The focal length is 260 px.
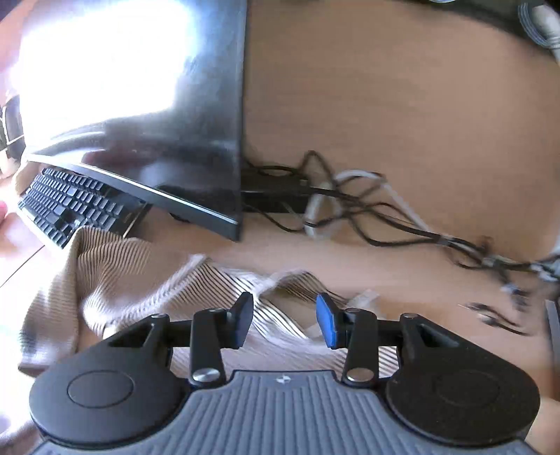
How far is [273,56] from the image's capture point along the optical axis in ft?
0.96

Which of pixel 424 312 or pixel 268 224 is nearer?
pixel 424 312

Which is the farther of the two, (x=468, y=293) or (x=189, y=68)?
(x=468, y=293)

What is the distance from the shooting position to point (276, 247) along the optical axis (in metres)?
0.30

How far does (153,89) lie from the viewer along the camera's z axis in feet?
0.58

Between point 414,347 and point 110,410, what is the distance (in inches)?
3.16

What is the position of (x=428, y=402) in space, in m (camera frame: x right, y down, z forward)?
(0.032, 0.037, 0.042)

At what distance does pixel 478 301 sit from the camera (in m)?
0.23

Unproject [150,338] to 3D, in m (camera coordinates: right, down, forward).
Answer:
(-0.042, 0.033, 0.068)

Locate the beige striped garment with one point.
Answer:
(115, 276)

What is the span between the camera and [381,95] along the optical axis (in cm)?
26.7

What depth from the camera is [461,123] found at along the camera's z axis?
237mm

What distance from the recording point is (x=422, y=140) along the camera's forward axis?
0.899ft

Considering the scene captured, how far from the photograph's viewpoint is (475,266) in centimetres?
27.4

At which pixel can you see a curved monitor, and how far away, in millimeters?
(140, 105), 192 millimeters

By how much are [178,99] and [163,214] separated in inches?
8.76

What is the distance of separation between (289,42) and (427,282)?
0.34 meters

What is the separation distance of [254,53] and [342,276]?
31.7 cm

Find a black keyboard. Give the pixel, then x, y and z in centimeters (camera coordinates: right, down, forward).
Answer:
[70,206], at (-34.3, -4.2, 30.5)

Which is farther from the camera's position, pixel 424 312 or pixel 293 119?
pixel 293 119
